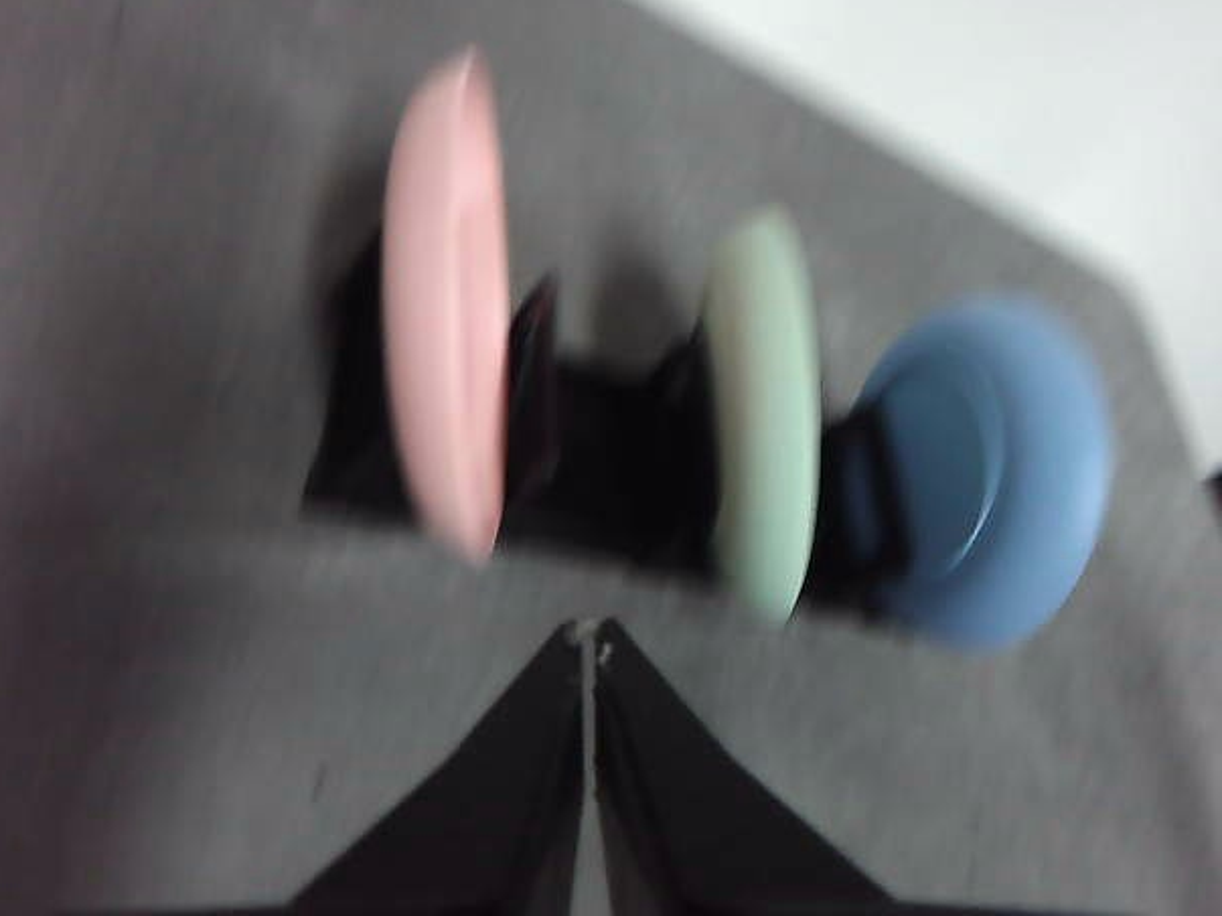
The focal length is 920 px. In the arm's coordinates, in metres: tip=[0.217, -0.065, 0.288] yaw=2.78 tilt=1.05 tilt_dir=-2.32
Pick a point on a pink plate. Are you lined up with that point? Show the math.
Pink plate: pixel (444, 207)
Where the gripper would land if lowered straight down: (155, 886)
Offset right in the picture ~ 0.006 m
Offset up in the picture ~ 0.171 m
Picture right, in the arm's axes = (cos(yaw), sin(yaw)) = (cos(2.78), sin(2.78)) = (-0.935, 0.354)
Picture up, in the arm's axes = (-sin(yaw), cos(yaw)) = (-0.354, -0.935)
Move = offset right * picture right + offset up * picture up = 0.006 * (-0.935, 0.354) + 0.171 * (-0.354, -0.935) = (-0.066, -0.158) m
Target = tip + move = (0.217, -0.065) + (-0.066, -0.158) = (0.151, -0.223) m
Distance to move = sqrt((-0.066)**2 + (-0.158)**2) = 0.171 m
Lined up (within 0.02 m)? 0.171 >= 0.02, so no
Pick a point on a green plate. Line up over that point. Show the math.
Green plate: pixel (760, 333)
Where the gripper would land if lowered straight down: (155, 886)
Offset right in the picture ~ 0.149 m
Offset up in the picture ~ 0.193 m
Picture right, in the arm's axes = (cos(yaw), sin(yaw)) = (cos(2.78), sin(2.78)) = (-0.935, 0.354)
Picture up, in the arm's axes = (-sin(yaw), cos(yaw)) = (-0.354, -0.935)
Move = offset right * picture right + offset up * picture up = 0.149 * (-0.935, 0.354) + 0.193 * (-0.354, -0.935) = (-0.208, -0.128) m
Target = tip + move = (0.217, -0.065) + (-0.208, -0.128) = (0.009, -0.193) m
Distance to move = sqrt((-0.208)**2 + (-0.128)**2) = 0.244 m
Lined up before moving (within 0.02 m)? 0.244 >= 0.02, so no
